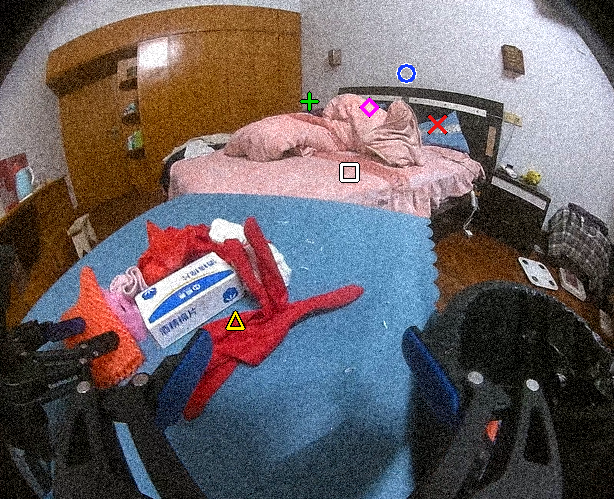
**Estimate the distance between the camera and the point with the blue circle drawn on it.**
1616 mm

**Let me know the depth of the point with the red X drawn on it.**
1483 mm

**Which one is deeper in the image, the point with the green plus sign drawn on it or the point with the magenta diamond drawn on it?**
the point with the green plus sign drawn on it

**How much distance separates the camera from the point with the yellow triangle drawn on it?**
178 mm

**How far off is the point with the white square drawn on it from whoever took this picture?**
821 mm

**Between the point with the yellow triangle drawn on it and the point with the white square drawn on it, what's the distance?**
777 mm

